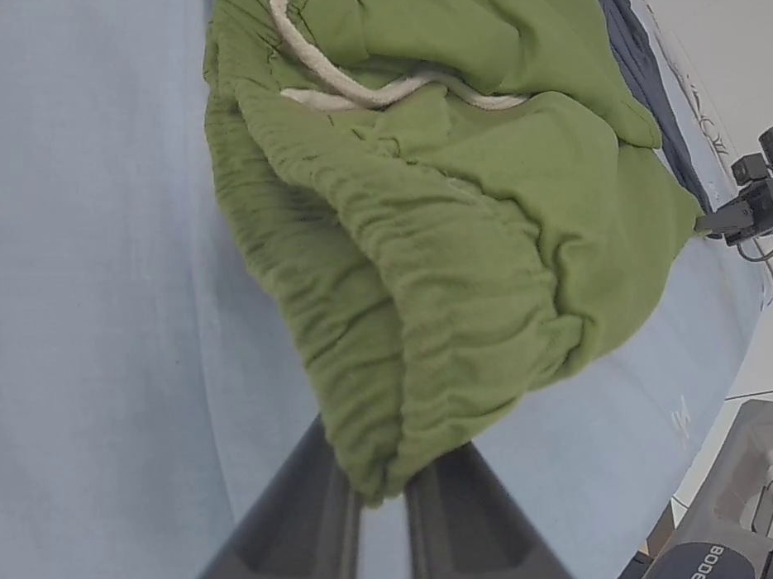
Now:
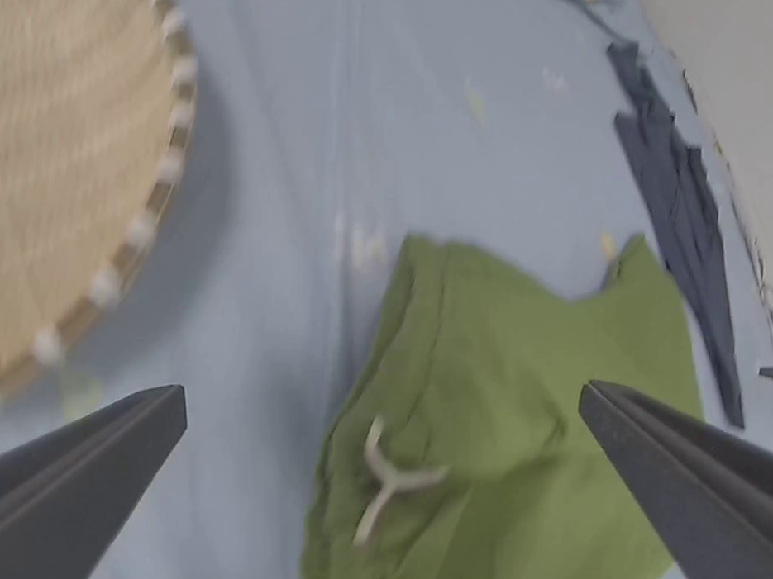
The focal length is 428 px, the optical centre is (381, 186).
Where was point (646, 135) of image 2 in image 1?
out of view
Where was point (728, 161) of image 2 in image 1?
[650, 5]
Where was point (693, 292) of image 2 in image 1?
[635, 85]
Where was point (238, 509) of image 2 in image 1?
[36, 270]
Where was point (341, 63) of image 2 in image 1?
out of view
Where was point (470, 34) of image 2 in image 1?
out of view
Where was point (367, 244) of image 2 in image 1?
out of view
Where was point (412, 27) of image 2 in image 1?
out of view
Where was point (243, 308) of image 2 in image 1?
out of view
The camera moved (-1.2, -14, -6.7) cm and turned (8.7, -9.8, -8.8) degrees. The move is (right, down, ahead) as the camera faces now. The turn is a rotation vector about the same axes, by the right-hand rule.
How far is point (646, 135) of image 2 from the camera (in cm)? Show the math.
Match in image 1: out of view, so can't triangulate
Estimated depth ≈ 64.8 cm
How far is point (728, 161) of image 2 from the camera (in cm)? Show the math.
Match in image 1: (650, 5)
Lens distortion: too large to triangulate
Estimated depth ≈ 90.6 cm
